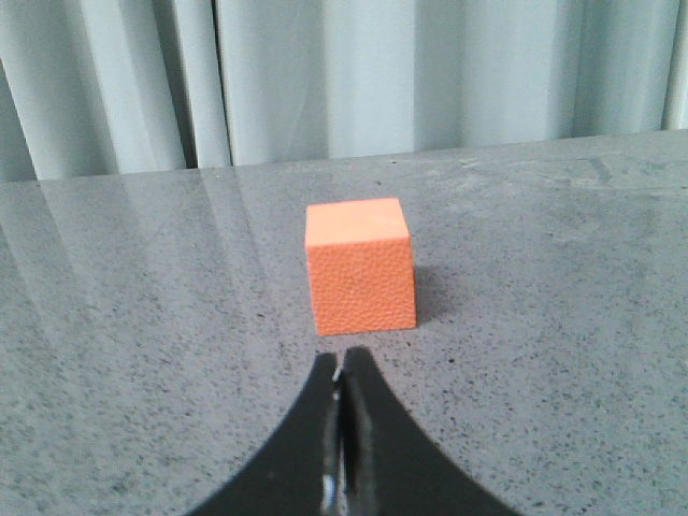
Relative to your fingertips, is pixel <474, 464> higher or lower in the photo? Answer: lower
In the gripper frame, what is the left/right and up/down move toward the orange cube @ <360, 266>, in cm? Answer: right 0.7 cm and down 4.3 cm
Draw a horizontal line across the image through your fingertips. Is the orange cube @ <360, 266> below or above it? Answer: above
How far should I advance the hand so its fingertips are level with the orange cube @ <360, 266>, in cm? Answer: 17.5 cm
